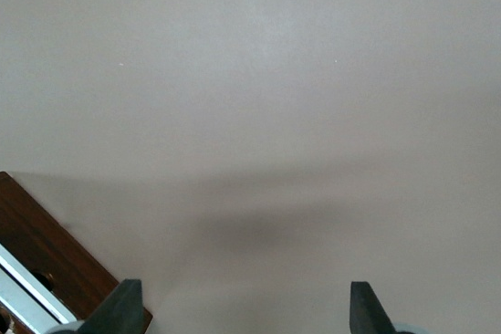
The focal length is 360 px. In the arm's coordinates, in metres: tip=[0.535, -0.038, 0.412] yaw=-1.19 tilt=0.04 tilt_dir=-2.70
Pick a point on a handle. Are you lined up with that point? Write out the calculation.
Handle: pixel (12, 287)
Where the gripper would land: (260, 133)
Offset right in the picture ≈ -0.310 m
Offset up in the picture ≈ -0.166 m
Picture right, in the arm's axes = (cos(yaw), sin(yaw)) = (cos(-1.19), sin(-1.19)) = (0.372, -0.928)
Picture up, in the arm's axes = (-sin(yaw), cos(yaw)) = (0.928, 0.372)
Move = offset right × picture right + offset up × picture up = -0.310 × (0.372, -0.928) + (-0.166) × (0.928, 0.372) = (-0.269, 0.226) m
New position = tip + move = (0.535, -0.038) + (-0.269, 0.226) = (0.266, 0.188) m
Length of the move = √((-0.269)² + 0.226²) = 0.351 m
Lined up (within 0.02 m)? 0.351 ≥ 0.02, so no
